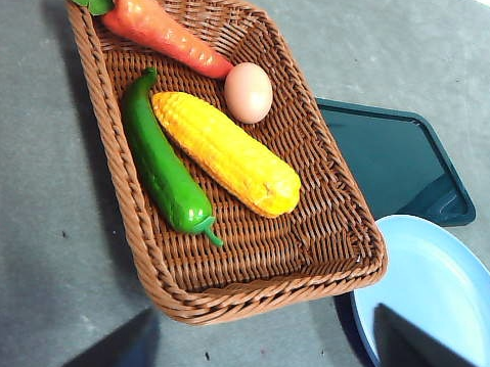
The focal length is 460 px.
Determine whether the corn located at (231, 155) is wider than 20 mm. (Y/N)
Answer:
Y.
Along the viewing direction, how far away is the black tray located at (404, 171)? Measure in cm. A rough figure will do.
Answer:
55 cm.
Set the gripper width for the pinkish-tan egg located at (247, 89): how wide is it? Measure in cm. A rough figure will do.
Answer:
4 cm.
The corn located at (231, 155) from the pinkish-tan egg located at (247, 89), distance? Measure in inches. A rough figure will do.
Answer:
3 in.
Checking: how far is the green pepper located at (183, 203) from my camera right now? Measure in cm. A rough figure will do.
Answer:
32 cm.
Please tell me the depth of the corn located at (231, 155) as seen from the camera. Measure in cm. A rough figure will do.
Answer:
35 cm.
